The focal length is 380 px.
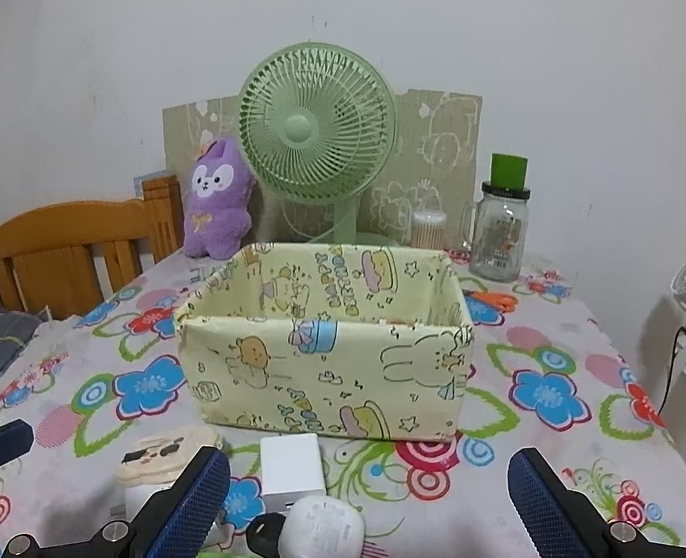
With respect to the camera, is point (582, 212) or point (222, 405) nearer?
point (222, 405)

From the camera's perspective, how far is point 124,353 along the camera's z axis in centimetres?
37.5

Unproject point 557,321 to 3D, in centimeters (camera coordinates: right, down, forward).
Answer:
(26.9, 4.5, 42.3)

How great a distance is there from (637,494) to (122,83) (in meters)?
1.020

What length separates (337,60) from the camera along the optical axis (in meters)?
0.396

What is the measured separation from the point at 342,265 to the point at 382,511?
8.87 inches

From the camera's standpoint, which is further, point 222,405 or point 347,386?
point 222,405

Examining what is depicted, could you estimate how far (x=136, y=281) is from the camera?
573 millimetres

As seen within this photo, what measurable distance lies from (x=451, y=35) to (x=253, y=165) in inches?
15.62

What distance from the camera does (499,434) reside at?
0.256 meters

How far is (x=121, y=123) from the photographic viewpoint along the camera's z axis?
26.79 inches

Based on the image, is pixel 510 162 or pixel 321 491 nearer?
pixel 321 491

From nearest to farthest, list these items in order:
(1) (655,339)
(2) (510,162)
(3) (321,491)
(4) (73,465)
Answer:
(3) (321,491), (4) (73,465), (2) (510,162), (1) (655,339)

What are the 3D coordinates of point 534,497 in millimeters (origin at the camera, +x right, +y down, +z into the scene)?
(52, 57, 81)

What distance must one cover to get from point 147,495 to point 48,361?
11.98 inches

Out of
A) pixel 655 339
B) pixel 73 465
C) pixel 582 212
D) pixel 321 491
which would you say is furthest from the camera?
pixel 655 339

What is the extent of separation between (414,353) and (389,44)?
0.566m

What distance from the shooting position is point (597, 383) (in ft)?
1.006

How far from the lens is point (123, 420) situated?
0.277m

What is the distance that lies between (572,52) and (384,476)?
0.712 meters

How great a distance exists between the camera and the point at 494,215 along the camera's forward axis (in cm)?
50.5

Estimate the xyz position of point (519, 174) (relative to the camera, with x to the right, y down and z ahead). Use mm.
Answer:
(240, -155, 477)

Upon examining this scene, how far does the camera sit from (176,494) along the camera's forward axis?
78mm
